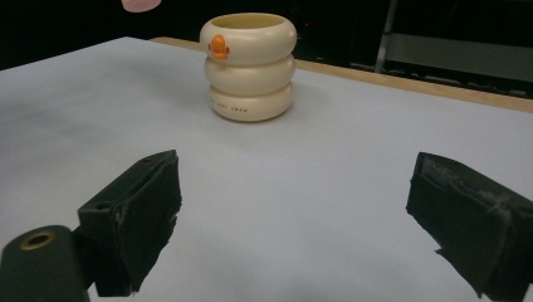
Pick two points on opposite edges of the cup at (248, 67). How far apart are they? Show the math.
Actual size ≈ 9.5 cm
Edge pixels: (205, 67), (294, 67)
Size in pixels = 294 − 205 = 89 px
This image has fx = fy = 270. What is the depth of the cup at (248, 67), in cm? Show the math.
Distance from the camera = focal length × actual size ÷ size in pixels = 270 × 9.5 ÷ 89 = 28.8 cm
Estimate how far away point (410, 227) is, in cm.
19.2
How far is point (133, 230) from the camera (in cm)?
6.5
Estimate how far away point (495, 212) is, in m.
0.061
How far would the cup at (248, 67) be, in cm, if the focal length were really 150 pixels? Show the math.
Distance from the camera = focal length × actual size ÷ size in pixels = 150 × 9.5 ÷ 89 = 16.0 cm
